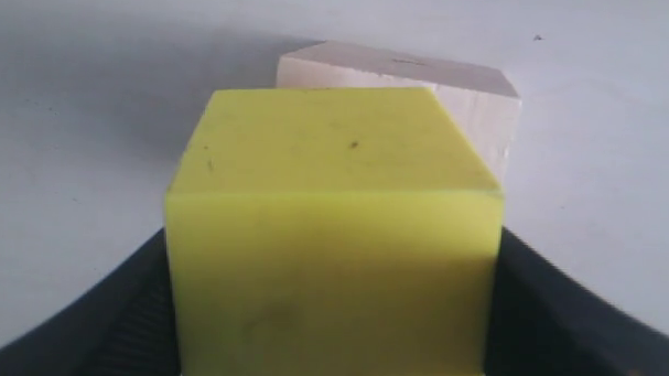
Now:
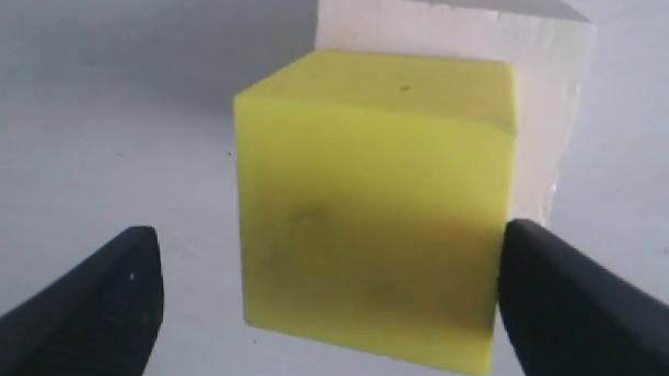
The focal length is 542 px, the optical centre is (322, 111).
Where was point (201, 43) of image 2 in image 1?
[164, 94]
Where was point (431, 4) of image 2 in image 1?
[379, 74]
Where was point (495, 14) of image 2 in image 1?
[434, 86]
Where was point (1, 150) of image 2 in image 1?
out of view
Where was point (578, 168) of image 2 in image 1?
[514, 223]
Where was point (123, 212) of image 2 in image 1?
[74, 258]
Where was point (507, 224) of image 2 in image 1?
on the gripper
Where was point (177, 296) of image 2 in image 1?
hidden
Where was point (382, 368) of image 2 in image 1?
out of view
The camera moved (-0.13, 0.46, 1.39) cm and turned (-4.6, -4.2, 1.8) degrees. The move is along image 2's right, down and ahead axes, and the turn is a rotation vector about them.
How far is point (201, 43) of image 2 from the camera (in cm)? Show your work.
In image 1: (164, 94)
Lens distortion: small
Corrected for the turn = (164, 94) rotated by (4.6, 4.2, -1.8) degrees = (204, 55)
Disparity in y = 55 - 43 = 12 px
Pixels from centre = 55 - 111 = -56 px
Depth = (focal length · move down - pixels from centre · move ahead) / disparity = (542 · 0.46 - (-56) · 1.39) / 12 = (249.32 - (-77.84)) / 12 = 327.16 / 12 = 27.3 cm
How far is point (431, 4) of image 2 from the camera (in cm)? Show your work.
In image 1: (379, 74)
Lens distortion: small
Corrected for the turn = (379, 74) rotated by (4.6, 4.2, -1.8) degrees = (418, 27)
Disparity in y = 27 - 4 = 23 px
Pixels from centre = 27 - 111 = -84 px
Depth = (focal length · move down - pixels from centre · move ahead) / disparity = (542 · 0.46 - (-84) · 1.39) / 23 = (249.32 - (-116.76)) / 23 = 366.08 / 23 = 15.9 cm
